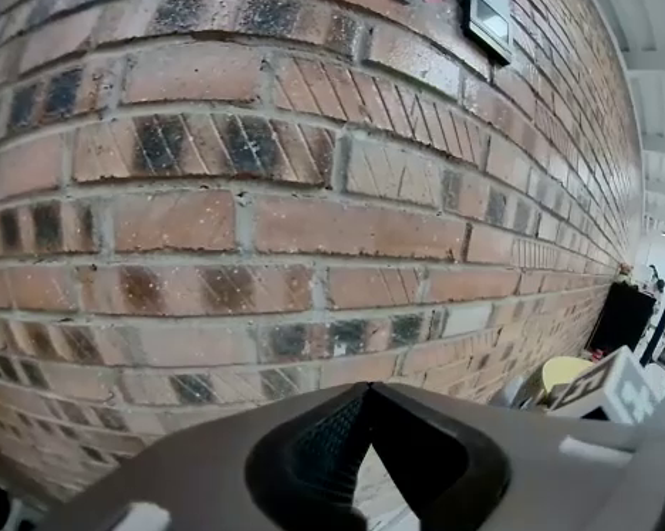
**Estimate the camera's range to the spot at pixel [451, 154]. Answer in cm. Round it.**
20 centimeters

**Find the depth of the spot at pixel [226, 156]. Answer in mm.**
155 millimeters

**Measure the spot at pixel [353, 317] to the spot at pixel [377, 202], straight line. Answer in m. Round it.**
0.12 meters

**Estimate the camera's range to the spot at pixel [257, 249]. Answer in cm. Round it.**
18 centimeters

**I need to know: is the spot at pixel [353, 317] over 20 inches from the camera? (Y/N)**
N

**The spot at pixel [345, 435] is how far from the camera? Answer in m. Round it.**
0.07 meters

